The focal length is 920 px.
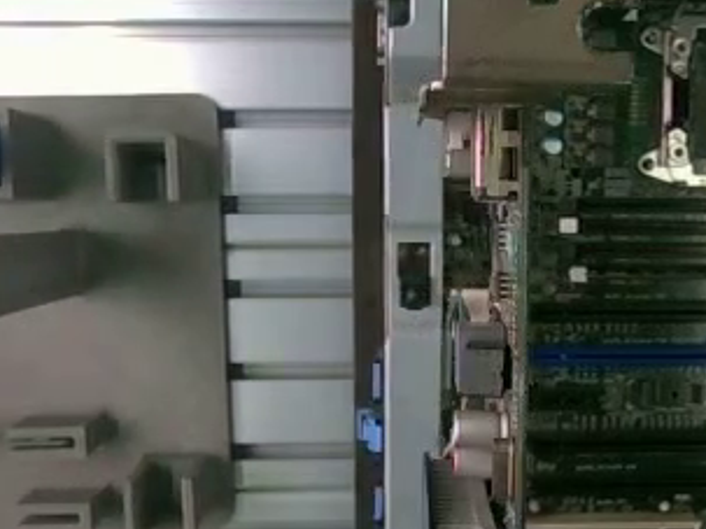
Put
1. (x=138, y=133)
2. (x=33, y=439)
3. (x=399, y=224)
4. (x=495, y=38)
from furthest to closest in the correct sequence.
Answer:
(x=33, y=439) → (x=138, y=133) → (x=399, y=224) → (x=495, y=38)

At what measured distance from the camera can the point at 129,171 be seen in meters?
0.405

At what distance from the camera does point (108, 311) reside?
44.3 cm

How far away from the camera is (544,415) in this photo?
16.60 inches

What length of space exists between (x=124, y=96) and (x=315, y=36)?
9.2 centimetres

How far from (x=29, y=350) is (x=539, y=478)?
9.79 inches

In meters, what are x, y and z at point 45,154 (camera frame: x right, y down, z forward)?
(-0.139, -0.049, 0.432)

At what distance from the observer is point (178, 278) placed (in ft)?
1.446

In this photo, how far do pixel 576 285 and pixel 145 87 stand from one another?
21.9 centimetres

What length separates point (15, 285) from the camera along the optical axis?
0.353 m

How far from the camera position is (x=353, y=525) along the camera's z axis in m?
0.449

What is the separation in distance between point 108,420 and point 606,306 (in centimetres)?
24.2

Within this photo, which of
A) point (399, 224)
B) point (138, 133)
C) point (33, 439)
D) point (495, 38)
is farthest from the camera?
point (33, 439)

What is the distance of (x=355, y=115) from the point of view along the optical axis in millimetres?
419

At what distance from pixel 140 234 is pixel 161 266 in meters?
0.018

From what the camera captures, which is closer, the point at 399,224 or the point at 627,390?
the point at 399,224

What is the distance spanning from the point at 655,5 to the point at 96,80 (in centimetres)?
25.8

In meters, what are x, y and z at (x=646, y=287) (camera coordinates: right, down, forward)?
(0.135, 0.011, 0.413)

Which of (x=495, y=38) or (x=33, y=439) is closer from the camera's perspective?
(x=495, y=38)

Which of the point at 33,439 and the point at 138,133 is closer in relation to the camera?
the point at 138,133

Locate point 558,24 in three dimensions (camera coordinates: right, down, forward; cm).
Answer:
(2.7, -3.2, 12.2)

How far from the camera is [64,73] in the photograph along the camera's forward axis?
44.2 cm

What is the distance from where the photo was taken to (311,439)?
44.8 centimetres
